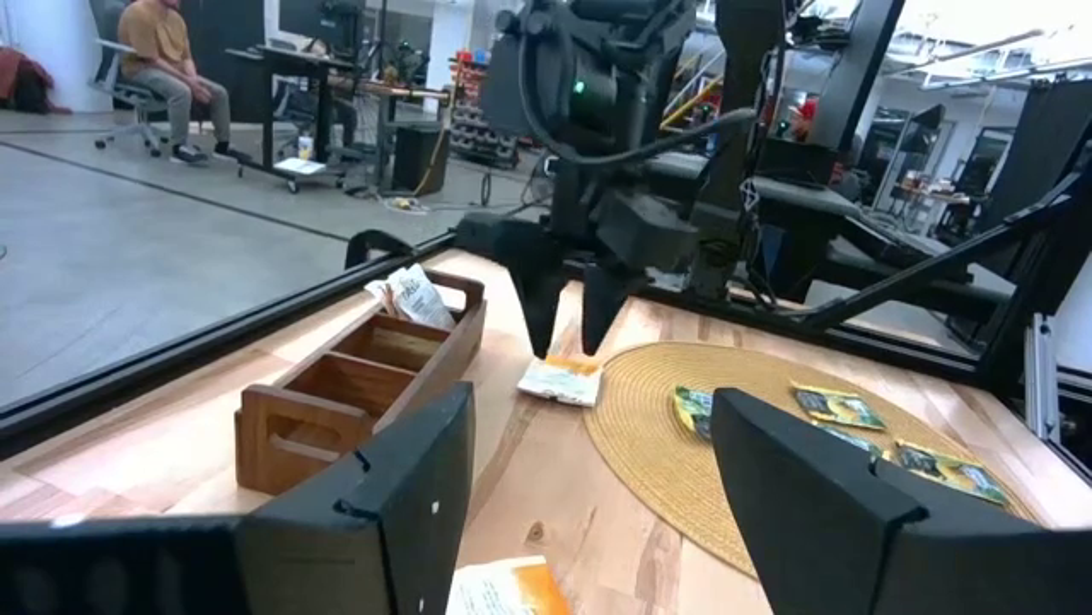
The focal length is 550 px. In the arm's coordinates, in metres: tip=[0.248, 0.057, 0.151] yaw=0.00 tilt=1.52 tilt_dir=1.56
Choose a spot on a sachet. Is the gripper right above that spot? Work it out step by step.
Sachet: pixel (560, 383)
Where the gripper would land: below the image
Error right in the image ≈ 0.035 m
Error up in the image ≈ 0.363 m
Image right, in the arm's axes = (cos(yaw), sin(yaw)) = (cos(0.00), sin(0.00)) = (1.000, 0.000)
Image up, in the arm's axes = (-sin(yaw), cos(yaw)) = (0.000, 1.000)
Move = error right × image right + error up × image up = 0.035 × (1.000, 0.000) + 0.363 × (0.000, 1.000) = (0.035, 0.363) m
Goal = tip + move = (0.248, 0.057) + (0.035, 0.363) = (0.283, 0.420) m
Distance to move = √(0.035² + 0.363²) = 0.365 m
Lined up (within 0.02 m)? 0.365 ≥ 0.02, so no
